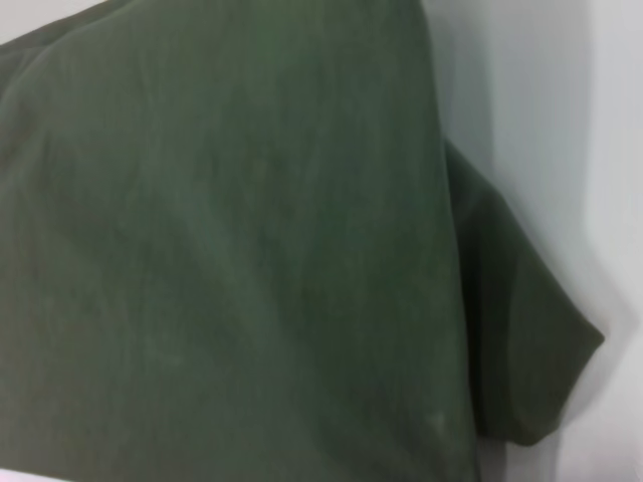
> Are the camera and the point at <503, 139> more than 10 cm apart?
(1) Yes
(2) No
1
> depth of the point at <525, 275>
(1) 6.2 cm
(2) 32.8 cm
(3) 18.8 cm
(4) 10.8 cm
3
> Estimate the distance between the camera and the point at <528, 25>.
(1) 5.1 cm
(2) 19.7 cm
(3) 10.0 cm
2
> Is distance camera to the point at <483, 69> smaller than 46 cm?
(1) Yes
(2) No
1
